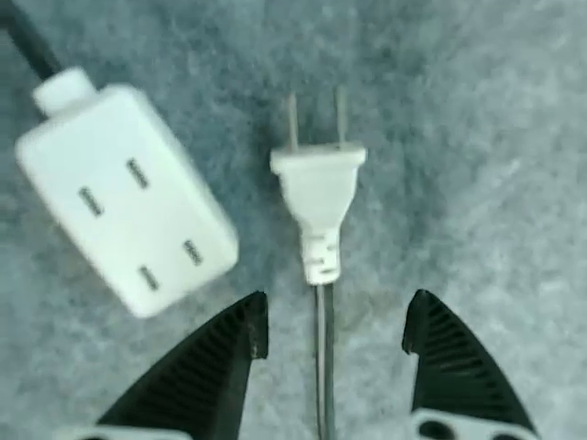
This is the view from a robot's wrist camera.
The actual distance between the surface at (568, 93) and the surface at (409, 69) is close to 50 mm.
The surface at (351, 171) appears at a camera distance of 104 mm.
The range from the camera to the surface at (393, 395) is 142 mm.
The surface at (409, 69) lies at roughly 113 mm from the camera.
